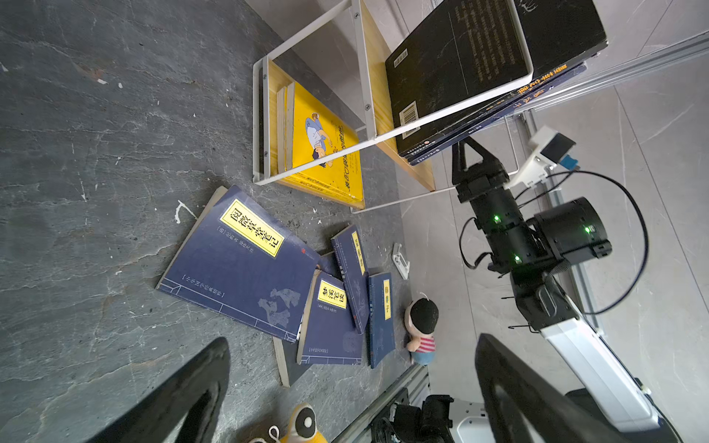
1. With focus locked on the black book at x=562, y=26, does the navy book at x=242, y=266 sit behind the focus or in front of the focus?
behind the focus
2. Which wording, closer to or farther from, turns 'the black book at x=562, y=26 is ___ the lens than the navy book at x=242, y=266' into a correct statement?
closer to
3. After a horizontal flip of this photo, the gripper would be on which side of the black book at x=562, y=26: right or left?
right
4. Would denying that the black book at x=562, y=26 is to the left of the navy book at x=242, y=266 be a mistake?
no
